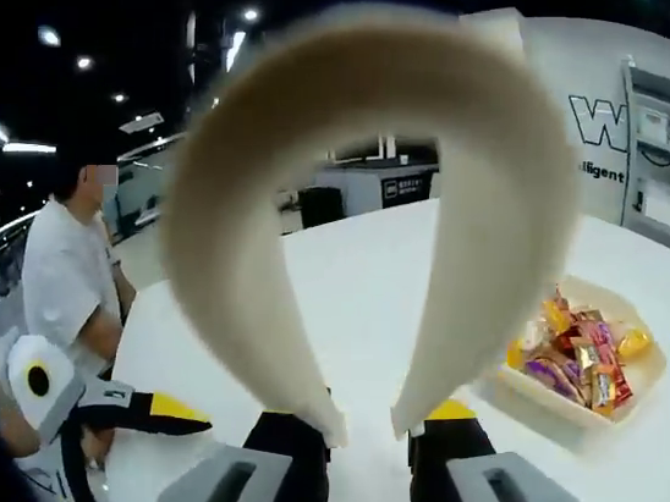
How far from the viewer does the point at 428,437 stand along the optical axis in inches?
2.35

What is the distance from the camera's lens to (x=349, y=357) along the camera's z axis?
0.220 metres

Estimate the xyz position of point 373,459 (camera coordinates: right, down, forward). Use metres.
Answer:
(0.021, 0.133, 0.124)

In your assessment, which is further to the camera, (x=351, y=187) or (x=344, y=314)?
(x=351, y=187)

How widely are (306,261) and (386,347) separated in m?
0.238

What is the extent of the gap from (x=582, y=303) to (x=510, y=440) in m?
0.200

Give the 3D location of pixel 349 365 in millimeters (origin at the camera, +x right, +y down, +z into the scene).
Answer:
(11, 100, 209)

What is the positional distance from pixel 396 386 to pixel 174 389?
21.4 centimetres

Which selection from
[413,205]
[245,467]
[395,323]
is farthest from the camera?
[413,205]

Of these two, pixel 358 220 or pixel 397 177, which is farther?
pixel 397 177

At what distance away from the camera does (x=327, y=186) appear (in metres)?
2.592

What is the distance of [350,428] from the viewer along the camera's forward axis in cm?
15.0

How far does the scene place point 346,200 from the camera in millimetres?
2396

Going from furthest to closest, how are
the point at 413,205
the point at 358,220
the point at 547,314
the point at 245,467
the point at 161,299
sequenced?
the point at 413,205, the point at 358,220, the point at 161,299, the point at 547,314, the point at 245,467

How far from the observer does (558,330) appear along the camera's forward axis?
0.147 metres

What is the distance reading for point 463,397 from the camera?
15.4 cm

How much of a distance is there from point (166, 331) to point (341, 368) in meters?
0.247

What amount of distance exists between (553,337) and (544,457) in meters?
0.101

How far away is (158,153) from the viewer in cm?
381.2

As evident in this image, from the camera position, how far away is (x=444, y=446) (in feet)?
0.177

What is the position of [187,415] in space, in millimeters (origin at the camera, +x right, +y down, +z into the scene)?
(-110, 113, 134)

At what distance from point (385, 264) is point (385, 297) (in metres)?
0.094

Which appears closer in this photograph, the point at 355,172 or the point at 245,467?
the point at 245,467
